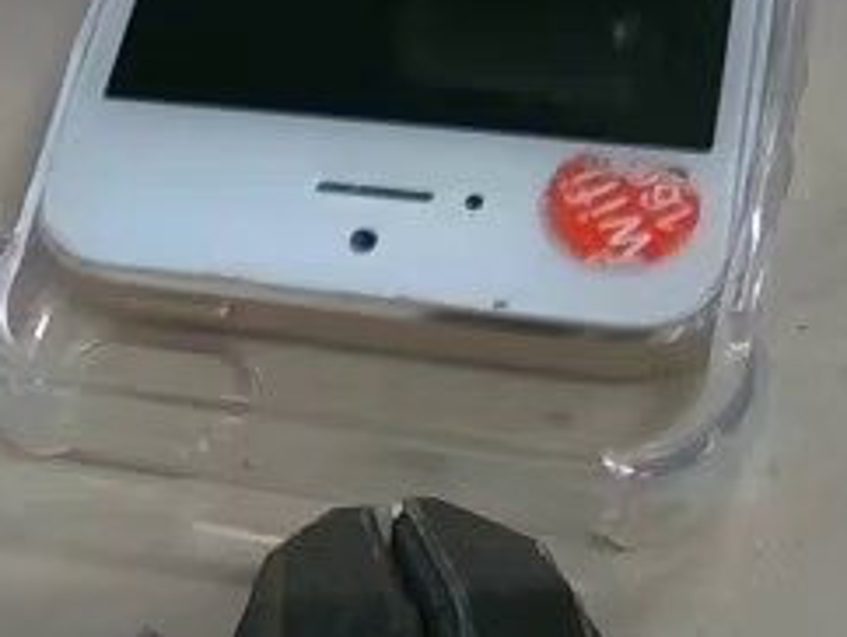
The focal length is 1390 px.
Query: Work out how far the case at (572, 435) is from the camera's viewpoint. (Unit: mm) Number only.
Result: 103
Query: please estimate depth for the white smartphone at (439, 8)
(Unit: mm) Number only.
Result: 115
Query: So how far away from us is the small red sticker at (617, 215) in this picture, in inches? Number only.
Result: 4.1
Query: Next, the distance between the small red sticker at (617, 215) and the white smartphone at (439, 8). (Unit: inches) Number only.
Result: 1.0
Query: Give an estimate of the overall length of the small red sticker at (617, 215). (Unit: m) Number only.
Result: 0.011
